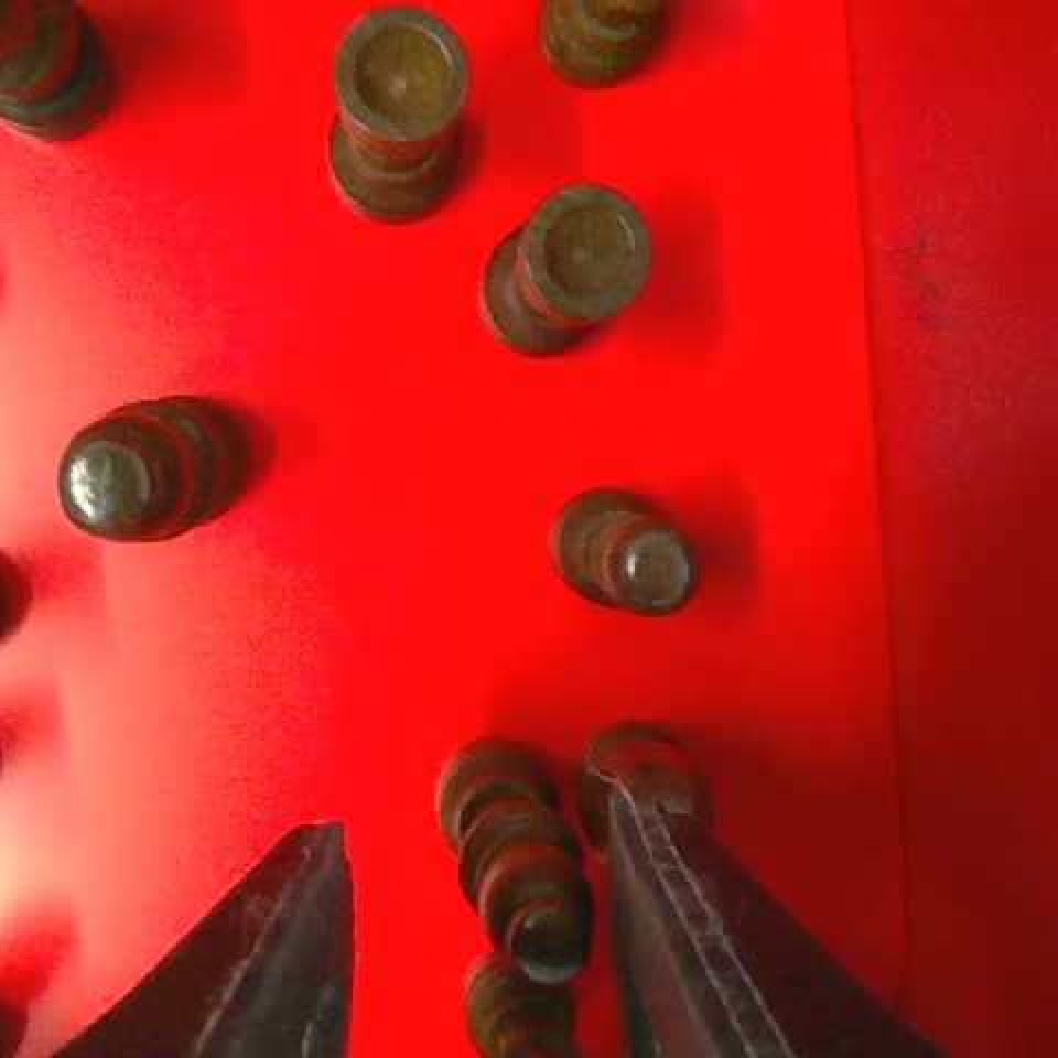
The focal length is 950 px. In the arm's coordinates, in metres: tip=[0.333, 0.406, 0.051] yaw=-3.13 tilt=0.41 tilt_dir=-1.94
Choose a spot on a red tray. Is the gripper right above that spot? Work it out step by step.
Red tray: pixel (913, 439)
Spot straight below the gripper: (479, 818)
Error right in the picture ~ 0.060 m
Error up in the picture ~ 0.044 m
Picture right, in the arm's axes = (cos(yaw), sin(yaw)) = (cos(-3.13), sin(-3.13)) = (-1.000, -0.012)
Picture up, in the arm's axes = (-sin(yaw), cos(yaw)) = (0.012, -1.000)
Move = error right * picture right + error up * picture up = 0.060 * (-1.000, -0.012) + 0.044 * (0.012, -1.000) = (-0.059, -0.045) m
New position = tip + move = (0.333, 0.406) + (-0.059, -0.045) = (0.274, 0.361) m
Distance to move = sqrt((-0.059)**2 + (-0.045)**2) = 0.074 m
Lined up (within 0.02 m)? 0.074 >= 0.02, so no
